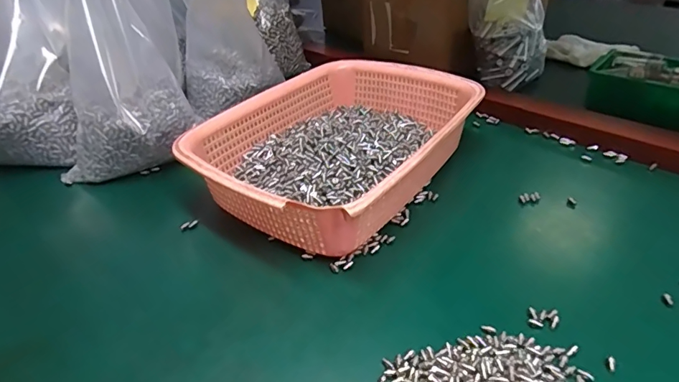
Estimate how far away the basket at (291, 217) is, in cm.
48.3
